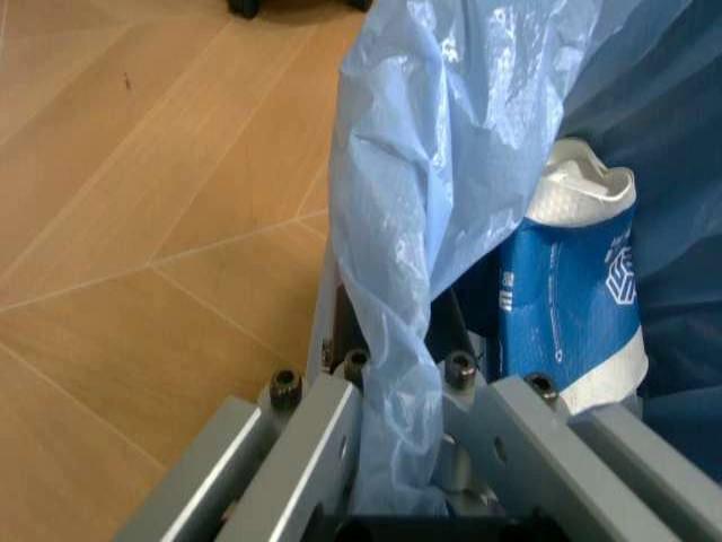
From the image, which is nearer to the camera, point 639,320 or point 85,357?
point 639,320

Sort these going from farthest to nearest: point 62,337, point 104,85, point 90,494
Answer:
point 104,85 > point 62,337 > point 90,494

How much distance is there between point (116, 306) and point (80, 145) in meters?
0.228

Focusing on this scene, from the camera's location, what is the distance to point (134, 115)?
57.8cm

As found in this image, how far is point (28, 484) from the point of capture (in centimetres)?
38.1

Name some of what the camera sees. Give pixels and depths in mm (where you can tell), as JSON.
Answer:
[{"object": "crushed blue-white carton", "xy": [577, 304], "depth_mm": 195}, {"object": "bag", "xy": [450, 148]}]

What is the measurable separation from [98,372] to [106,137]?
0.945ft

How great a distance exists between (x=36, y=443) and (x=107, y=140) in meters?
0.334

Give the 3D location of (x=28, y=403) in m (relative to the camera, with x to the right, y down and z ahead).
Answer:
(-0.373, 0.110, 0.409)

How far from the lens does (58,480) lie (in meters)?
0.385

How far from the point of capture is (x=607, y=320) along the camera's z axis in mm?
201

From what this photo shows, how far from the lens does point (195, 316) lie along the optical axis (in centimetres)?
46.6

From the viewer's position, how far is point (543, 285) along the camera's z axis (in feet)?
0.622

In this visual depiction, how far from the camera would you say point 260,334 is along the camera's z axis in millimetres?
466

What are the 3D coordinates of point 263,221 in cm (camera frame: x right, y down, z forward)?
(-13.8, -5.6, 52.9)

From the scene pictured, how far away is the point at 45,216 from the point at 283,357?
1.203 ft

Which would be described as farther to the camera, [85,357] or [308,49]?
[308,49]

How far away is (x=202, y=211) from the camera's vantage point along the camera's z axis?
52.5 cm
